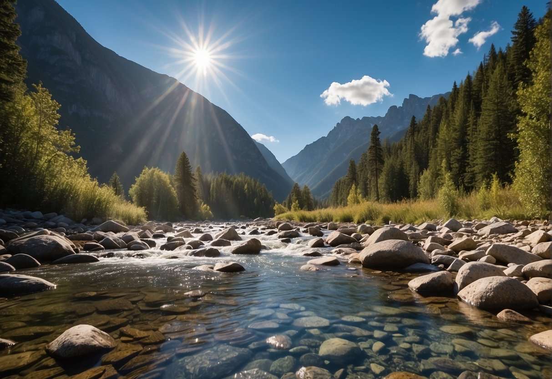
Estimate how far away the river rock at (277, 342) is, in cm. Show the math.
Endpoints: (266, 342), (291, 342)
Real size ≈ 25.5 cm
Apparent size = 291 − 266 = 25 px
Focal length ≈ 260 px
Distance = focal length × real size ÷ apparent size = 260 × 25.5 ÷ 25 = 265.2 cm
